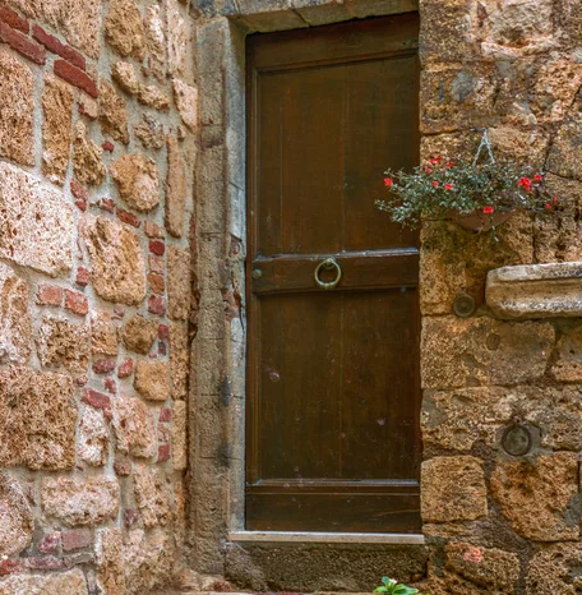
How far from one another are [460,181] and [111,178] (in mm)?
1167

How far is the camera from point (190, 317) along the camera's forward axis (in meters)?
4.04

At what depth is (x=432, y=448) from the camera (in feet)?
12.0

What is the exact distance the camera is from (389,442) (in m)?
3.90

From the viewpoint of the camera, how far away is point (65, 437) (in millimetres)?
3131

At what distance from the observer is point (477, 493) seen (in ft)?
11.7

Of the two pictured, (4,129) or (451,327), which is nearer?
(4,129)

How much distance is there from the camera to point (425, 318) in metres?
3.72

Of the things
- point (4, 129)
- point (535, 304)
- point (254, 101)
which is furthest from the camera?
point (254, 101)

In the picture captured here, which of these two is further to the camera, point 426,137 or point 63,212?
point 426,137

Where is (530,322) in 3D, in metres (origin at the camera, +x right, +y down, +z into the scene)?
(0.80, 0.08, 3.57)

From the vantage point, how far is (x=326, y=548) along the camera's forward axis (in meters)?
3.78

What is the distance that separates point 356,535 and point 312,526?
223mm

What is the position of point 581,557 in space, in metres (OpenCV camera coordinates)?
(0.93, 0.83, 3.42)

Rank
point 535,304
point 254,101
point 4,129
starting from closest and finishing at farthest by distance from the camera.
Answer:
1. point 4,129
2. point 535,304
3. point 254,101

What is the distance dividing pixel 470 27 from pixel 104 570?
7.36 ft

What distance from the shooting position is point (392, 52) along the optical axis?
4.04 meters

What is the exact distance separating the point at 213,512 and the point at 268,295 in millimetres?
846

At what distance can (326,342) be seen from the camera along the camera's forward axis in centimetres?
400

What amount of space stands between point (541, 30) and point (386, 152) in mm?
716

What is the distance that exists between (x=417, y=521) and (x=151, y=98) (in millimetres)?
1795

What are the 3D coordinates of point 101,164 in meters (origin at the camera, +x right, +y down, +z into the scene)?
(-0.62, -0.44, 3.47)

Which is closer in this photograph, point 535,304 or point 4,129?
point 4,129
